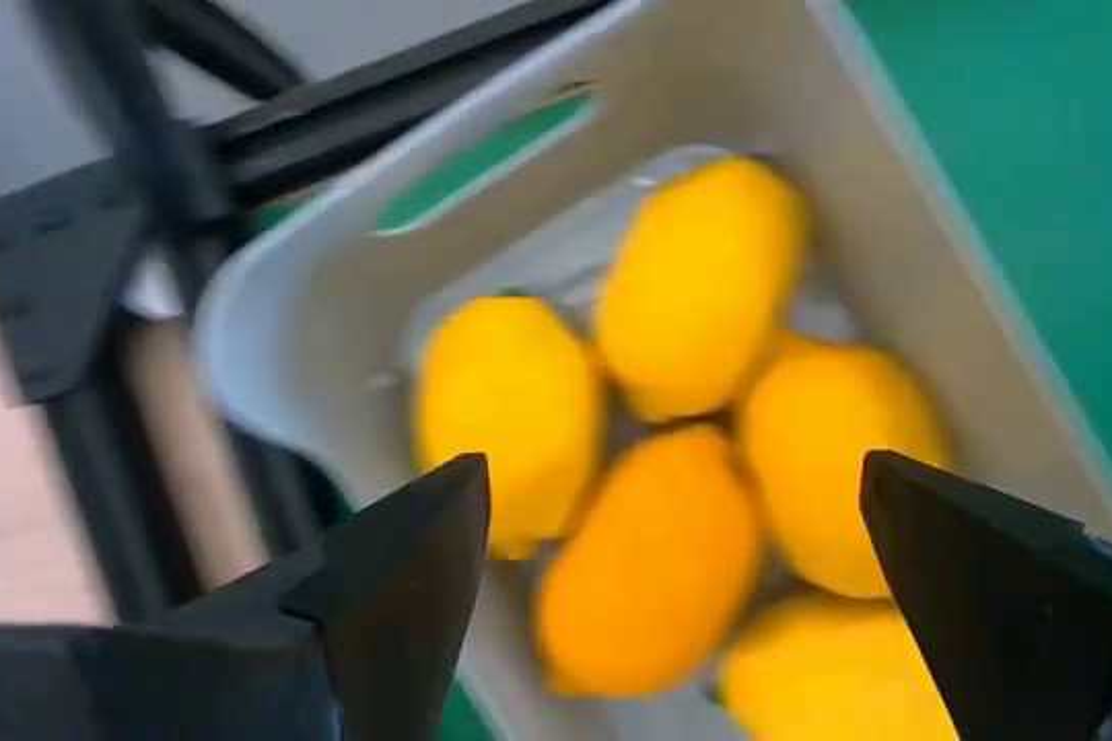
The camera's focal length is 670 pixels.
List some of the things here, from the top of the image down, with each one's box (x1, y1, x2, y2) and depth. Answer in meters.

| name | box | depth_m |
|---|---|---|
| yellow mango | [593, 156, 809, 422] | 0.164 |
| yellow mango | [414, 296, 605, 560] | 0.172 |
| yellow mango | [737, 338, 949, 597] | 0.159 |
| yellow mango | [535, 424, 760, 698] | 0.167 |
| yellow mango | [719, 595, 958, 741] | 0.164 |

